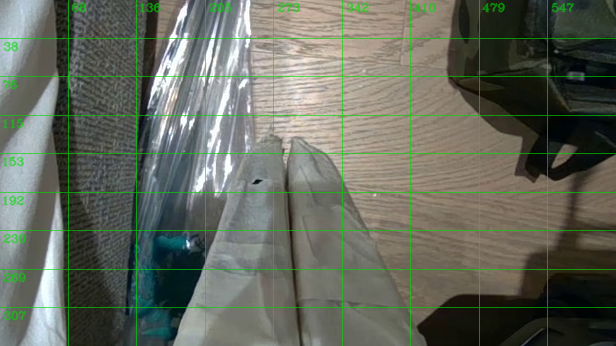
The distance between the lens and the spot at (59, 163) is 28.1 cm.
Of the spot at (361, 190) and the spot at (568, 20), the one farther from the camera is the spot at (361, 190).
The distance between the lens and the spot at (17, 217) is 21.3 cm.
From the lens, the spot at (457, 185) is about 64.0 cm away.
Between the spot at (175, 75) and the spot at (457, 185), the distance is 33.1 cm.
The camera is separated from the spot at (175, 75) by 56.8 cm.
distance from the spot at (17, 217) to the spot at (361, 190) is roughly 45.6 cm
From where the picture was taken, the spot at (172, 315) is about 51.0 cm away.
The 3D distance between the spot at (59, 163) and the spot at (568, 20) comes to 38.6 cm.
